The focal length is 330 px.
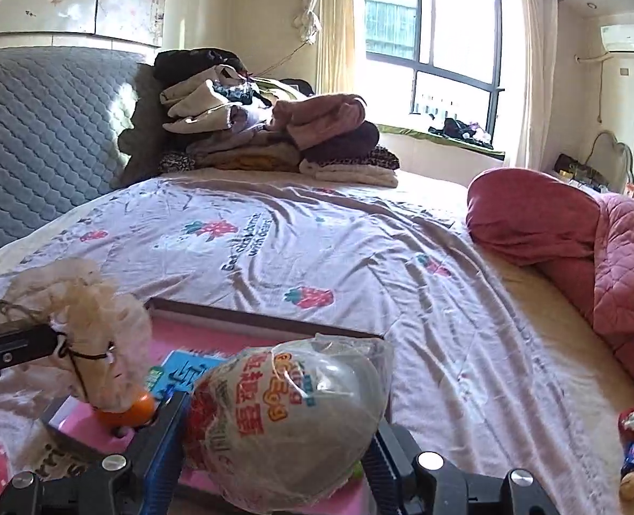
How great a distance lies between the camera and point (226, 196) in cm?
85.4

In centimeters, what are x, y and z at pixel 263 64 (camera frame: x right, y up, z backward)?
(-38.2, 164.7, -240.2)

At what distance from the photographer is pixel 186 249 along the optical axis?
22.42 inches

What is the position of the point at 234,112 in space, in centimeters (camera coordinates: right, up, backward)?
(-31.2, 60.4, -122.4)

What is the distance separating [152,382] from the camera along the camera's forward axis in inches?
11.54

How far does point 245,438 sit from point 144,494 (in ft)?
0.094

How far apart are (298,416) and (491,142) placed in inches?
140.87

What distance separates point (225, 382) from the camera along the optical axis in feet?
0.257

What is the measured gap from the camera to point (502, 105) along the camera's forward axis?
2834 mm

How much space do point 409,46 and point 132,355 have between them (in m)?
3.713

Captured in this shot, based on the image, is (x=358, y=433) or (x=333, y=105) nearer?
(x=358, y=433)

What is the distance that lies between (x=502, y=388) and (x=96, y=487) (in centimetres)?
41.6

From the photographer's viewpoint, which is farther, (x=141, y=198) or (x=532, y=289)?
(x=141, y=198)

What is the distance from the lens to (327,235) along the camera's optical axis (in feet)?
2.236

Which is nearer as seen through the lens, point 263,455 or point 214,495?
point 263,455

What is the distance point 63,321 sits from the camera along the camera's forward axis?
0.452 feet

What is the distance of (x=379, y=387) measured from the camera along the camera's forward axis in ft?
0.278

